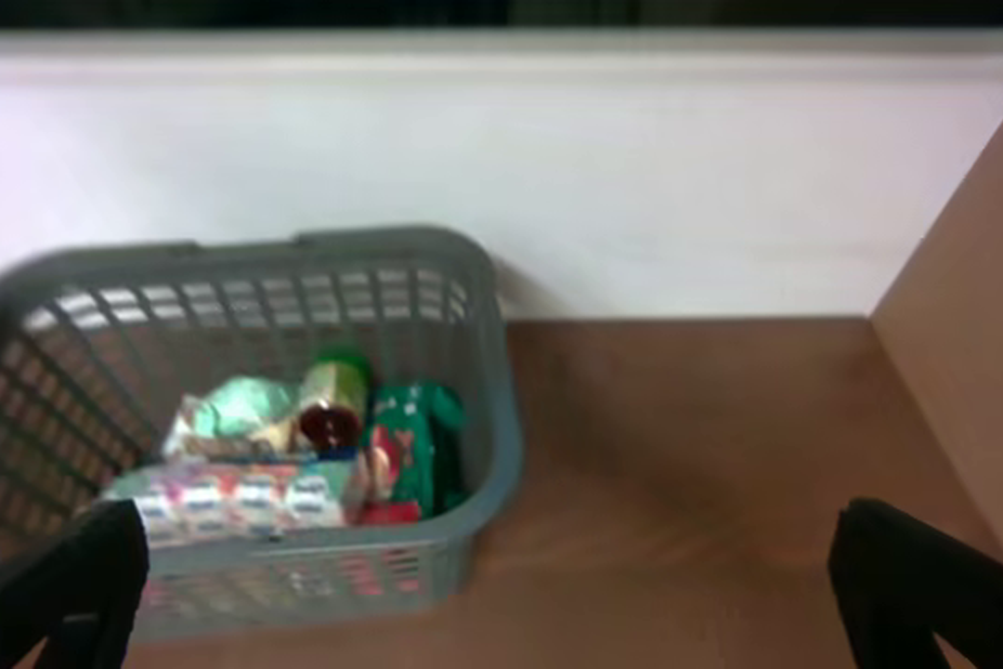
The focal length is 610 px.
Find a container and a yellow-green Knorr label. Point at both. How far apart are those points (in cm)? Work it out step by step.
Container: at (104, 331), depth ≈ 57.9 cm
Yellow-green Knorr label: at (331, 389), depth ≈ 59.0 cm
Offset in the image plane ≈ 22.5 cm
Depth offset = 59.0 − 57.9 = 1.1 cm
Distance = √(offset in the image plane² + depth offset²) = √(22.5² + 1.1²) = 22.5 cm
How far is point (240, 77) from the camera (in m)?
0.595
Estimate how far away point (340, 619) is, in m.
0.588
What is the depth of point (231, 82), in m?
0.598
